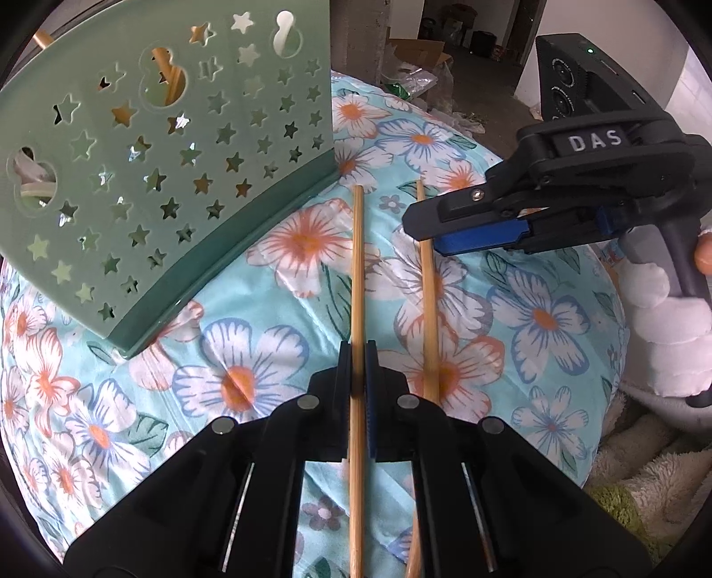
range to the point at x=412, y=435: 70 millimetres
spatial distance the point at x=544, y=140 to the point at x=552, y=212: 91 millimetres
camera proximity the point at x=544, y=140 vs the point at x=552, y=212: the point at x=544, y=140
the point at x=342, y=154 camera distance: 191 millimetres
depth of the point at x=200, y=155: 95 millimetres
